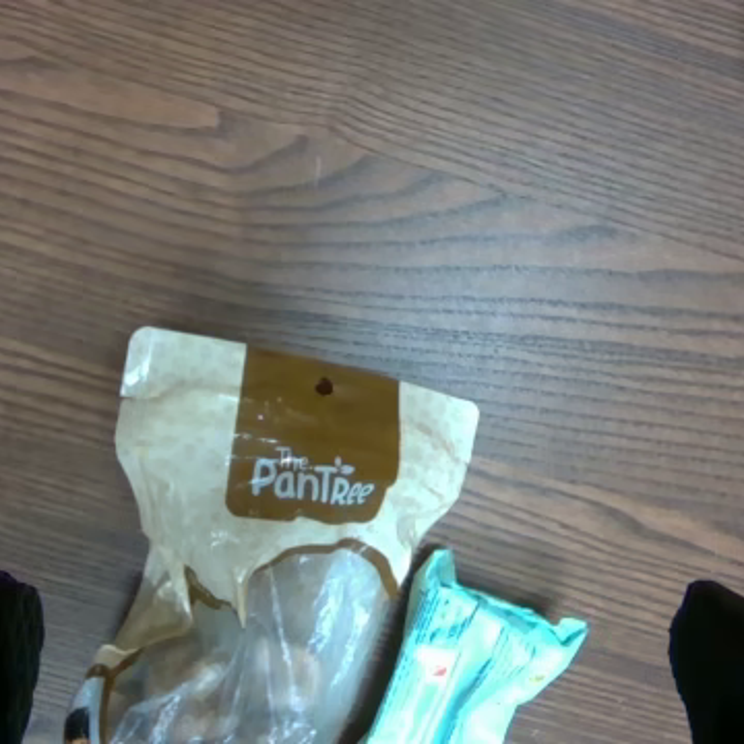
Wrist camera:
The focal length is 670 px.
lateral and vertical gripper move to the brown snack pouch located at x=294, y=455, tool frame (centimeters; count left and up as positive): (+2.0, -6.7)
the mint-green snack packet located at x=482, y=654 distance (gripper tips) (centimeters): 20.4
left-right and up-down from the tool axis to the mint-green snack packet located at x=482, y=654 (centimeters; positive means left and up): (-5.5, -15.1)
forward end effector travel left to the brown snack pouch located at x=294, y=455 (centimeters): 14.4
